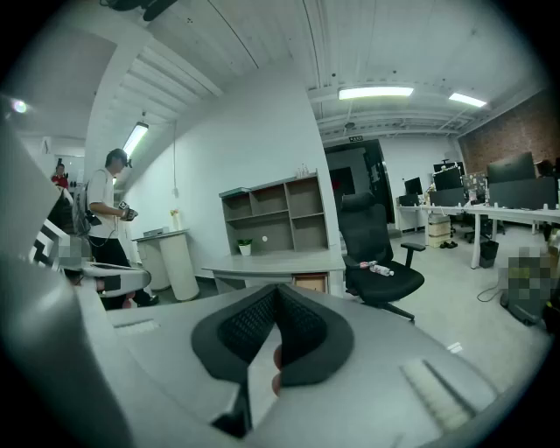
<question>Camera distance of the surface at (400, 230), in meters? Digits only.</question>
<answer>2.65</answer>
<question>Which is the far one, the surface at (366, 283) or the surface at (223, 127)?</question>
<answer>surface at (223, 127)</answer>
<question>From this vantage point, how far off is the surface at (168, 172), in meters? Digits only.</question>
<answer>1.64</answer>
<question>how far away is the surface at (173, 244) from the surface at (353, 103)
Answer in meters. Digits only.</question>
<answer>3.20</answer>
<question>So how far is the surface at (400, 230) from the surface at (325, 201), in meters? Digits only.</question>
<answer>3.19</answer>
